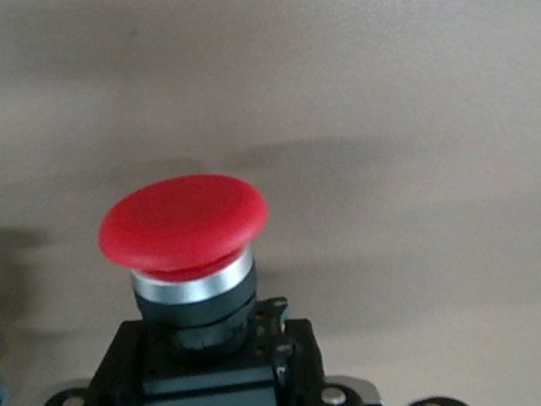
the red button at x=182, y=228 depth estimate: 5.1 in
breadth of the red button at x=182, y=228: 1.5 in
